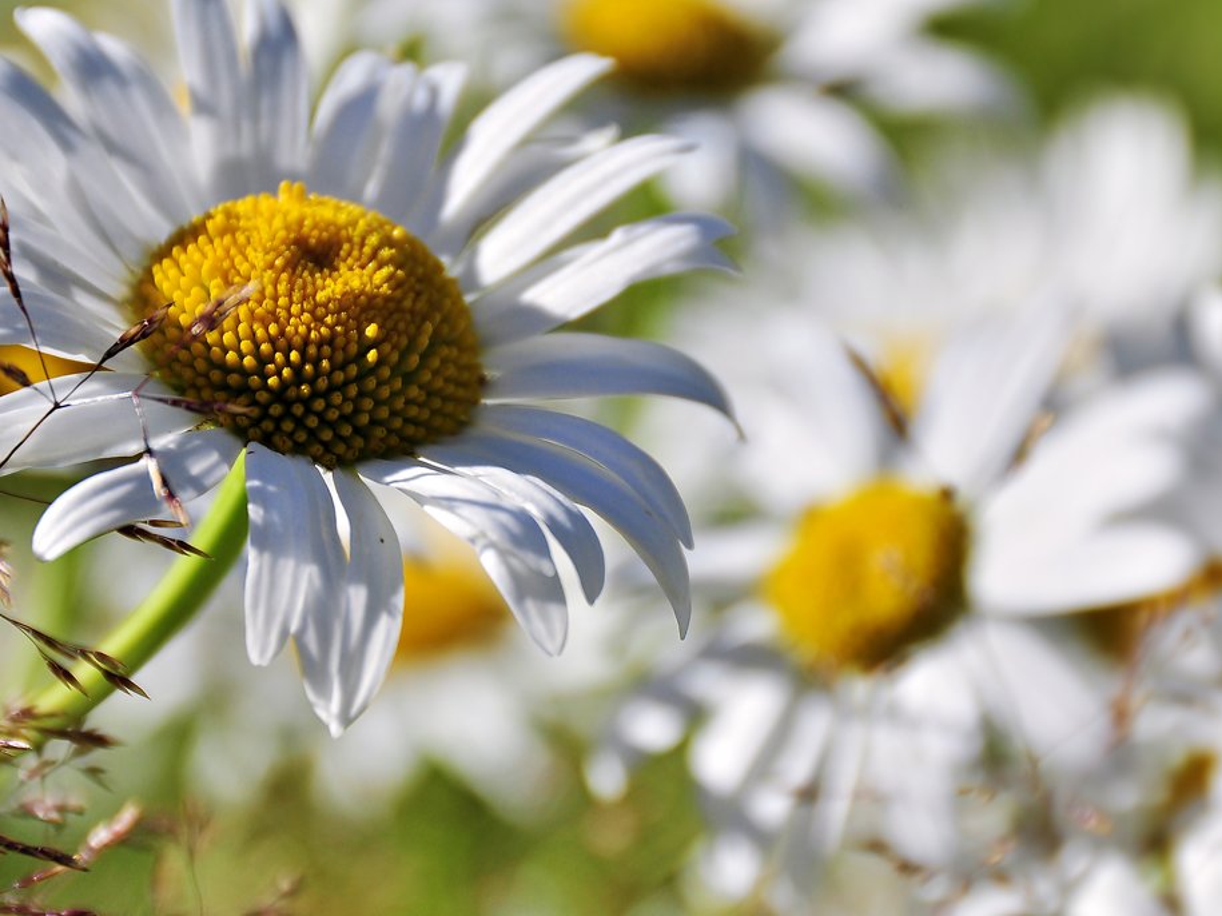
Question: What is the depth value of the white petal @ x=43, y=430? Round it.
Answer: That's 4 in.

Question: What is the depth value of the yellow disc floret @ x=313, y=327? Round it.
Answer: That's 5 in.

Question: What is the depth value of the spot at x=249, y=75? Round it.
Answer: That's 5 in.

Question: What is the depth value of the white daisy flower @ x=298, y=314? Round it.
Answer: That's 5 in.

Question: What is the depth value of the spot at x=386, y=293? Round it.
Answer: That's 5 in.

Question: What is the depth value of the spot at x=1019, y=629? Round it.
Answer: That's 7 in.

